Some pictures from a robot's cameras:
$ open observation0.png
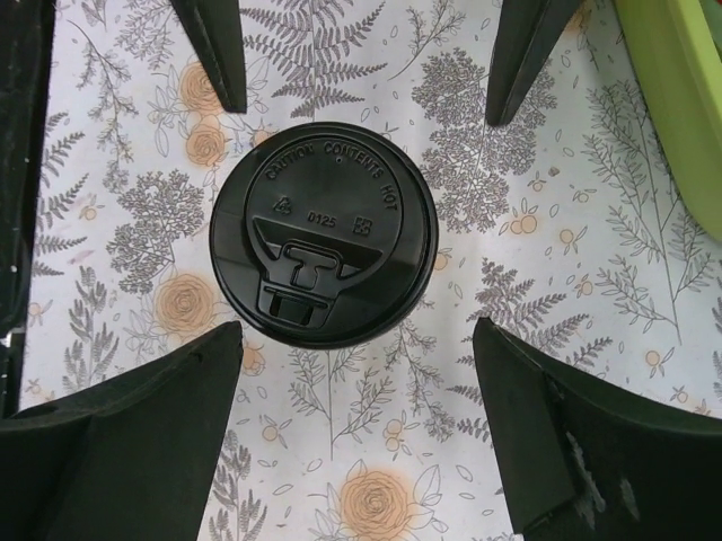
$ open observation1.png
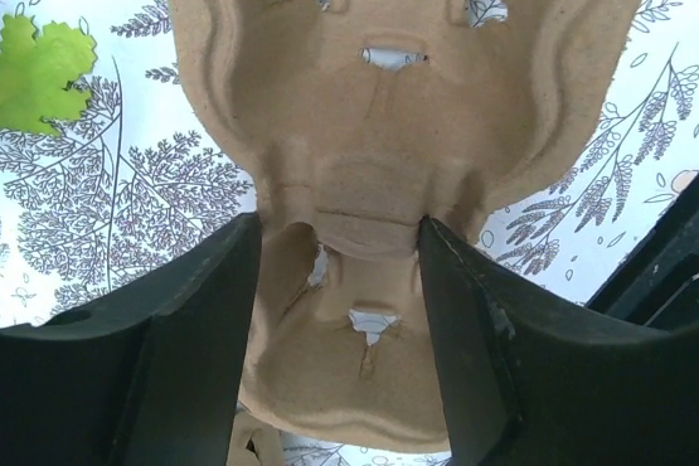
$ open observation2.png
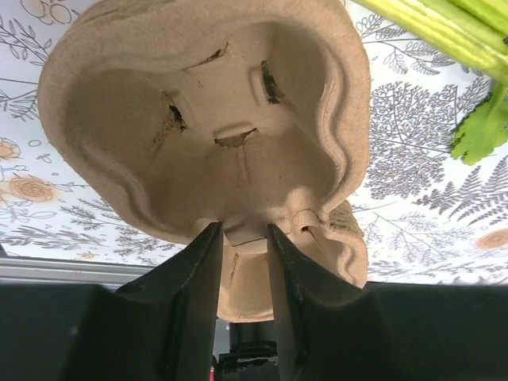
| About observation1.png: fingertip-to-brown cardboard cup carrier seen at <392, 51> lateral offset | 0.6 inches right. |
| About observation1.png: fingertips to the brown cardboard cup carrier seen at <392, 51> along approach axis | 1.7 inches. |
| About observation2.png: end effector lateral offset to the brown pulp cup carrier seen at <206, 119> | 0.7 inches left. |
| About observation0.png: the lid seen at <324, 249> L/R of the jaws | Left. |
